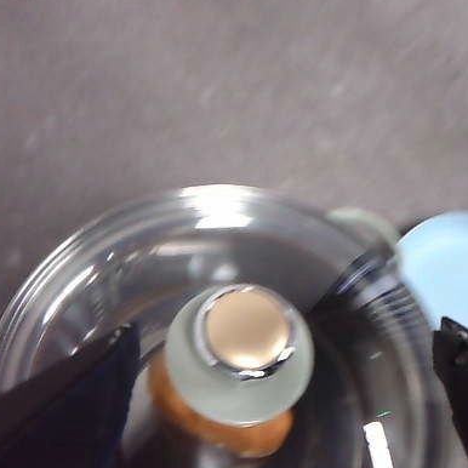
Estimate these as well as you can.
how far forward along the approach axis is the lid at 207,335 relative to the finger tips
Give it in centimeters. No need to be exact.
10 cm
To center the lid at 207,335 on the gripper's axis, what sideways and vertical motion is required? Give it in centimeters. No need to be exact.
Left by 4 cm, then down by 6 cm
